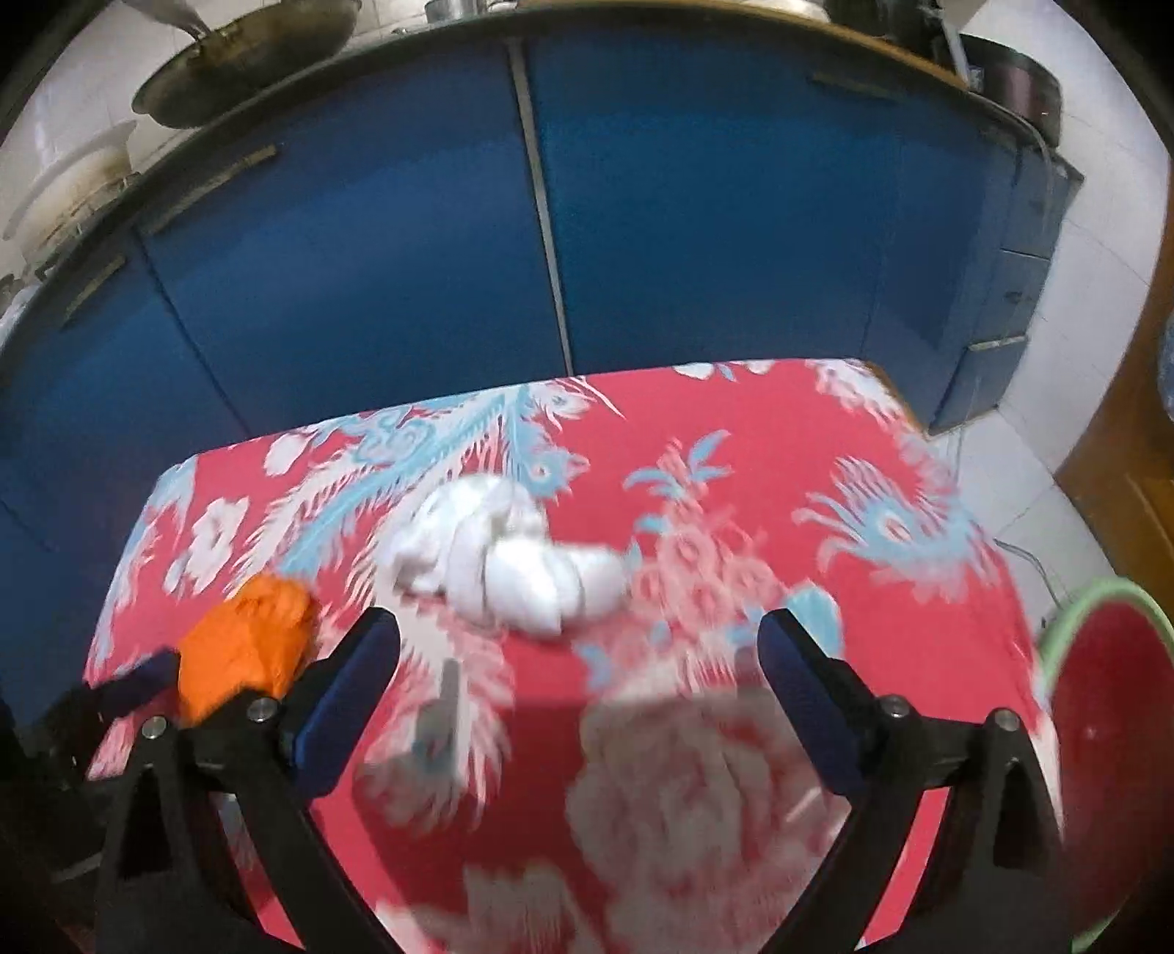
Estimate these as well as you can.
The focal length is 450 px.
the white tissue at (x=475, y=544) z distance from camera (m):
0.138
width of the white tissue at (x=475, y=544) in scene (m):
0.048
